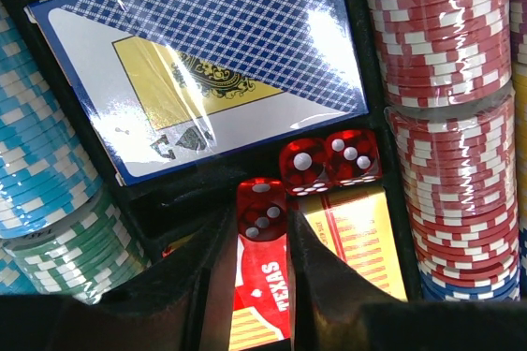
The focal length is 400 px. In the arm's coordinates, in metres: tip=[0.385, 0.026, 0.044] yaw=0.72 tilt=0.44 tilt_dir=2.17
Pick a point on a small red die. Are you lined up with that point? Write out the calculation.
Small red die: pixel (261, 206)
Where the gripper would land: (261, 214)
Error right in the picture ≈ 0.000 m
Error up in the picture ≈ 0.005 m
Picture right, in the arm's axes = (cos(yaw), sin(yaw)) = (cos(0.72), sin(0.72)) = (0.752, 0.659)
Picture up, in the arm's axes = (-sin(yaw), cos(yaw)) = (-0.659, 0.752)
Move = error right * picture right + error up * picture up = 0.000 * (0.752, 0.659) + 0.005 * (-0.659, 0.752) = (-0.003, 0.004) m
New position = tip + move = (0.385, 0.026) + (-0.003, 0.004) = (0.382, 0.030) m
Distance to move = sqrt((-0.003)^2 + 0.004^2) = 0.005 m
Lined up (within 0.02 m)? 0.005 < 0.02, so yes
